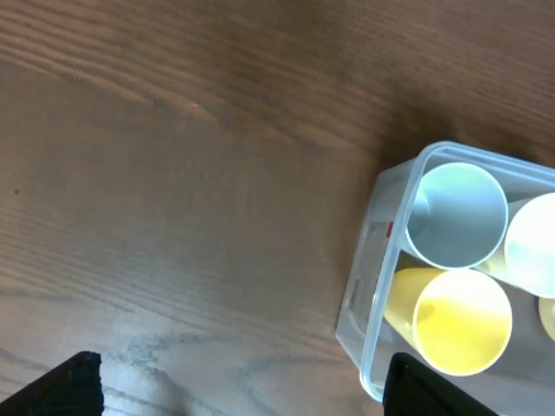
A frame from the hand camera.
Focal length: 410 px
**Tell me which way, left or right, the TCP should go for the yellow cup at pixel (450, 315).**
right

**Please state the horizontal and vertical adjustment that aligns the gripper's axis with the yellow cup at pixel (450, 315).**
right: 16.8 cm, down: 13.1 cm

